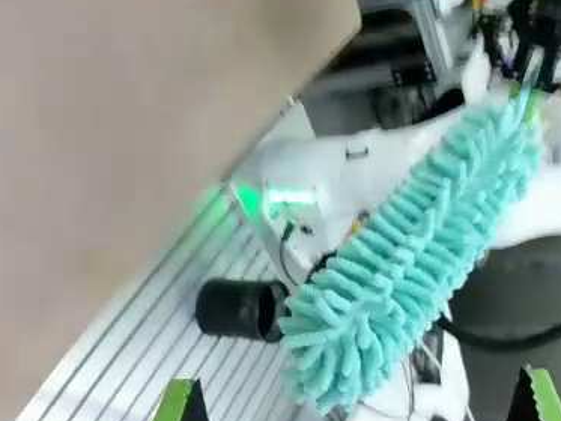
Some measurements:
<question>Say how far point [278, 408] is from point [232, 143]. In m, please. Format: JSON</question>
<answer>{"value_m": 0.482}</answer>
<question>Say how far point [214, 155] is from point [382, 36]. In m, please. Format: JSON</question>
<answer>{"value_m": 1.514}</answer>
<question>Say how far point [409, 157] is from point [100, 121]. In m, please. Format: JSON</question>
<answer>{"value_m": 0.425}</answer>
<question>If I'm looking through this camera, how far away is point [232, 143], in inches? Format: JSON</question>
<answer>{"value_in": 21.9}</answer>
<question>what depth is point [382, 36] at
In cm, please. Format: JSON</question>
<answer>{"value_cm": 186.9}</answer>
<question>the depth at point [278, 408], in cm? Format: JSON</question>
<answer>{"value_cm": 84.1}</answer>
